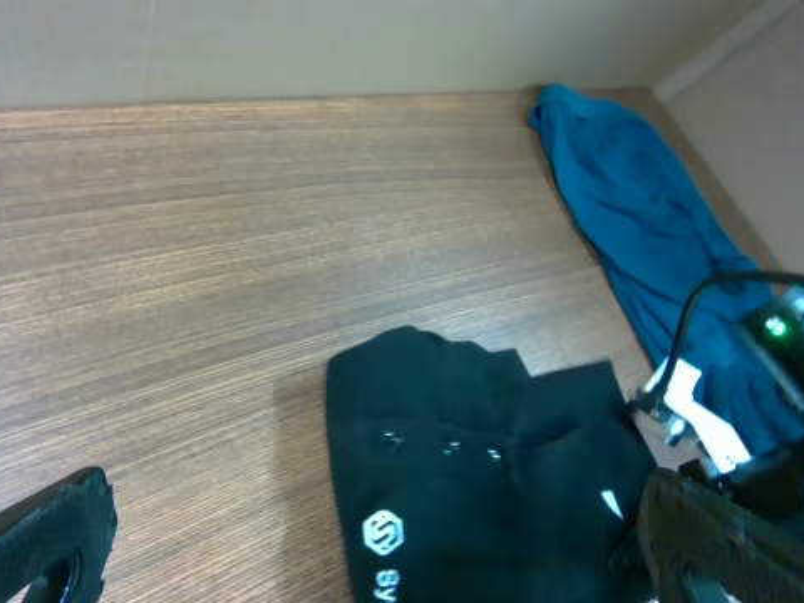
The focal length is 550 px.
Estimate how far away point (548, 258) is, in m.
0.560
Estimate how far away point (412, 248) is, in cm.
49.0
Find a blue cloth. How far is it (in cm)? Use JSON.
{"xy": [645, 223], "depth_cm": 62.5}
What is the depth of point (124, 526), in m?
0.305
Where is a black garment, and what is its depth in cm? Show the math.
Pixel: (483, 453)
Endpoints: (332, 464), (654, 464)
Apparent size = 654 - 332 = 322 px
Physical size ~ 20.4 cm
Depth = focal length * physical size / apparent size = 550 * 20.4 / 322 = 34.8 cm
